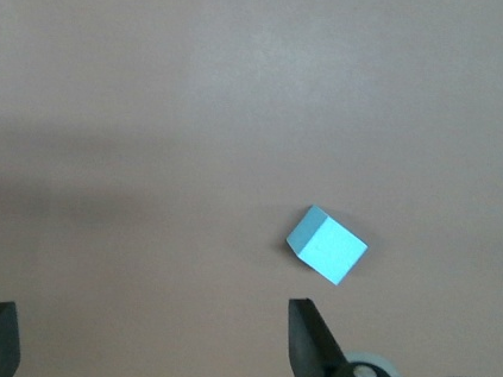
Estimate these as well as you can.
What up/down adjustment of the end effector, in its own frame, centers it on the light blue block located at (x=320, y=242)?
99 mm down
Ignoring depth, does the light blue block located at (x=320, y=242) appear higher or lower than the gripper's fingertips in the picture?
higher
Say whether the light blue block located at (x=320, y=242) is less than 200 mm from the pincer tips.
no
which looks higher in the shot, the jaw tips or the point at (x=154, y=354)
the jaw tips
